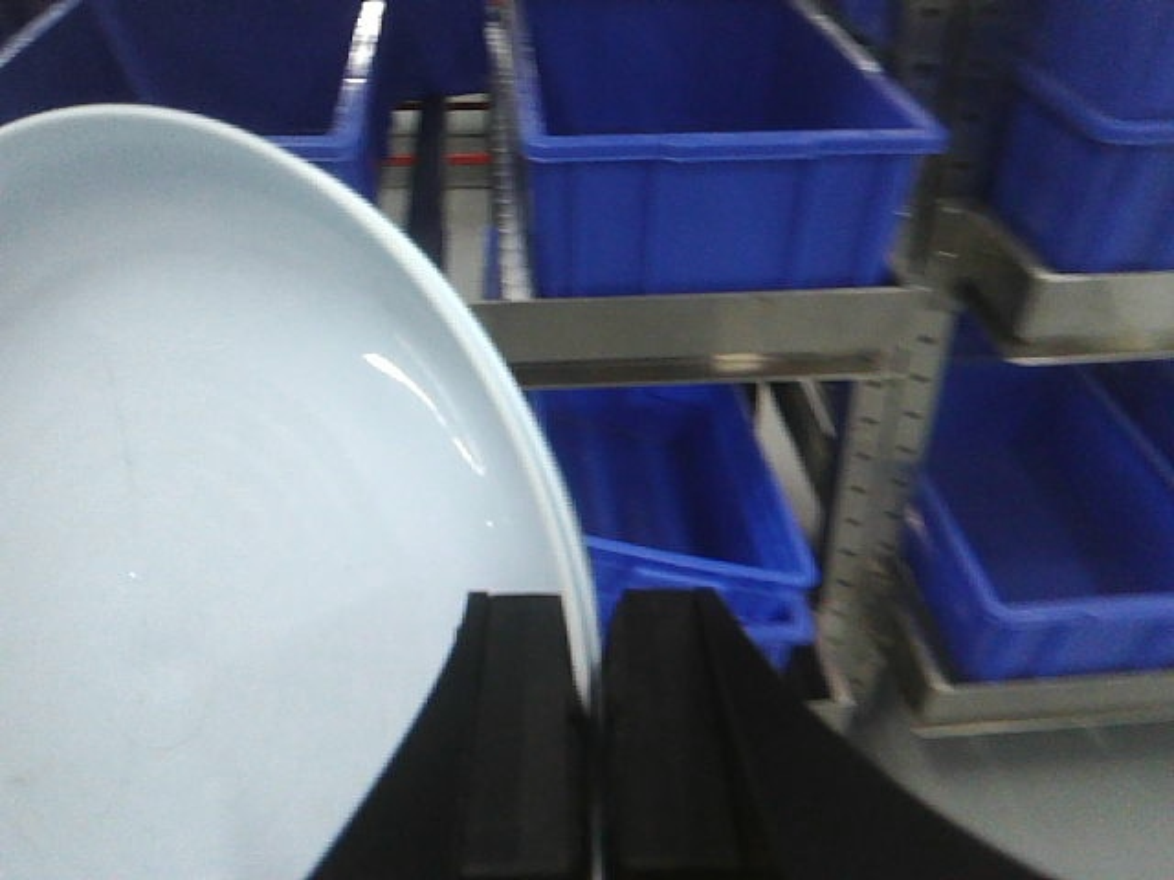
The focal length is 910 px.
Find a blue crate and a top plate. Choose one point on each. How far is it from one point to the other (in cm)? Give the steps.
Blue crate: pixel (740, 197), depth ≈ 77.2 cm
Top plate: pixel (270, 448), depth ≈ 15.5 cm
Gap in the image plane ≈ 26.3 cm
Depth gap = 77.2 − 15.5 = 61.7 cm
Total distance = √(gap in the image plane² + depth gap²) = √(26.3² + 61.7²) = 67.1 cm
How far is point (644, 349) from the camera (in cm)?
86.5
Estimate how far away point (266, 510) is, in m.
0.156
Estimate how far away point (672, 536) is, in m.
1.452
